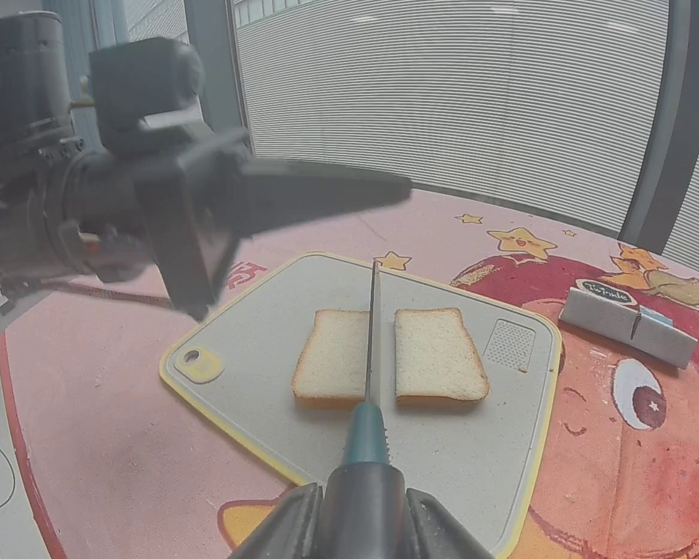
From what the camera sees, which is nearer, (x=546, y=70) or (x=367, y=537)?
(x=367, y=537)

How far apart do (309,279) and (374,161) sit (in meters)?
0.794

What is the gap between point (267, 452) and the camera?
0.501ft

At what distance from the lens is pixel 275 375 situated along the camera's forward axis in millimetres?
199

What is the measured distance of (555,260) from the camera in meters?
0.317

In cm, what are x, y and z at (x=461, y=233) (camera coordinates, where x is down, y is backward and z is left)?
(-5.9, -37.8, -13.8)

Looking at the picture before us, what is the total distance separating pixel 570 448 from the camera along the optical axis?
13.8 centimetres

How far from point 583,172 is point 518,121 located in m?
0.199

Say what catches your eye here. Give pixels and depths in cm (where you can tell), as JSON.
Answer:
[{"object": "board", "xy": [473, 458], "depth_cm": 14.0}, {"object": "knife", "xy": [373, 327]}, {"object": "bread", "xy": [437, 353], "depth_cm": 19.2}]

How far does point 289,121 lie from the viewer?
1111mm

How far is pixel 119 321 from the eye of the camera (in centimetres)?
26.9

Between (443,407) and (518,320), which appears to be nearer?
(443,407)

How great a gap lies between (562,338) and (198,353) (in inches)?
11.19

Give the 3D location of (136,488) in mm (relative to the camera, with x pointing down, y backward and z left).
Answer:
(114, -134, 125)

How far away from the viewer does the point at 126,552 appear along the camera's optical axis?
0.338 ft

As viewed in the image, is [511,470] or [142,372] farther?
[142,372]

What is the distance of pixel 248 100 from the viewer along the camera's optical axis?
3.859ft

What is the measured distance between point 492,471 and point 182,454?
17.6 cm
